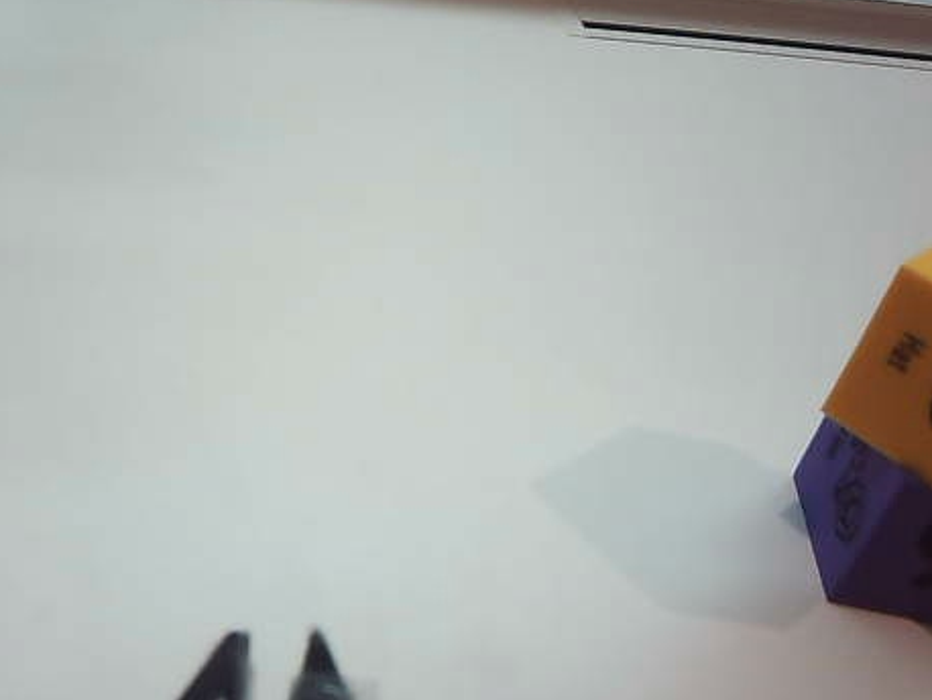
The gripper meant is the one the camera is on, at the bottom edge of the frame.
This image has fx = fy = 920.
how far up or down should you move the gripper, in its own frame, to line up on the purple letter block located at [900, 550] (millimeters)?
It's 101 mm down.

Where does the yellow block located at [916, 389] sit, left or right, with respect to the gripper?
I'm going with right.

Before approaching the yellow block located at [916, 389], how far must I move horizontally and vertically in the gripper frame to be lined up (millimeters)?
It's 146 mm right and 54 mm down.

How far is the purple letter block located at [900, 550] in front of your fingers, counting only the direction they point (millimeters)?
123 mm more.

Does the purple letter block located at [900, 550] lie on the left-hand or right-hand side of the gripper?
Confirmed: right.

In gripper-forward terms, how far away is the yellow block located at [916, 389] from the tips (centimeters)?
About 13.0 cm along the axis.

